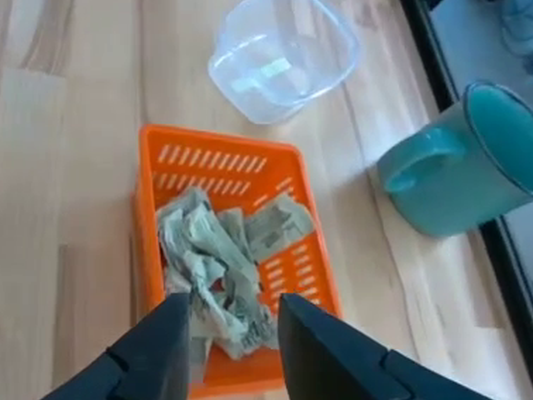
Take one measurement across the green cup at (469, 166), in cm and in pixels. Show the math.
Actual size ≈ 9.1 cm
Edge pixels: (434, 122), (506, 211)
Size in pixels = √((506 − 434)² + (211 − 122)²) = 114 px
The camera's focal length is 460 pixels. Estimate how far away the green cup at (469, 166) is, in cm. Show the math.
Depth = focal length × actual size / size in pixels = 460 × 9.1 / 114 = 36.7 cm
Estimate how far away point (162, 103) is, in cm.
35.0
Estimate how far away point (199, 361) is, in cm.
25.7
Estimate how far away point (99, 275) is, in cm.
27.5
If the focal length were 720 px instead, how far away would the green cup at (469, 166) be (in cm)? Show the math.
Depth = focal length × actual size / size in pixels = 720 × 9.1 / 114 = 57.5 cm
